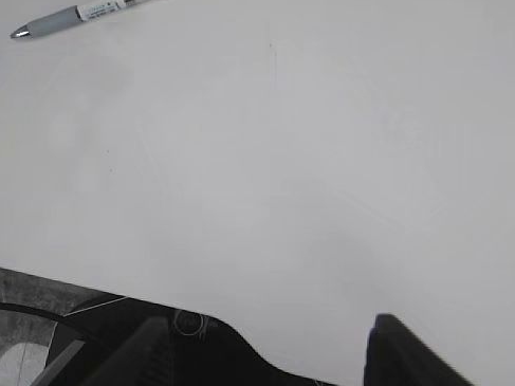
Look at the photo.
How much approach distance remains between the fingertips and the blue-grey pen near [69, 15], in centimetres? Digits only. 31.0
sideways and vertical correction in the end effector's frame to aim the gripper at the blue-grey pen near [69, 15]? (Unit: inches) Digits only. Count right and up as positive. -5.4, 2.1
